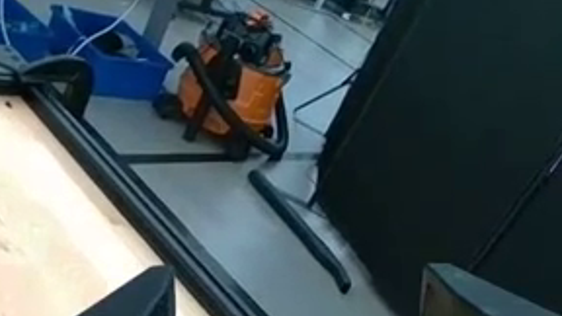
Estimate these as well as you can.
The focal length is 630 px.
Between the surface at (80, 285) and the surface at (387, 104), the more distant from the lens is the surface at (387, 104).
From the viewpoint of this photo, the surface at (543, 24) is 2.06 meters away.
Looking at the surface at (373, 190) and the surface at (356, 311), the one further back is the surface at (373, 190).
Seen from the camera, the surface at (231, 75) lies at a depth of 2.74 meters.
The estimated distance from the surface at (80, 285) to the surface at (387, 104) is 2.24 meters.
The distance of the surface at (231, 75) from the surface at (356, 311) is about 1.14 meters.
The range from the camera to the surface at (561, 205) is 1.90 meters.
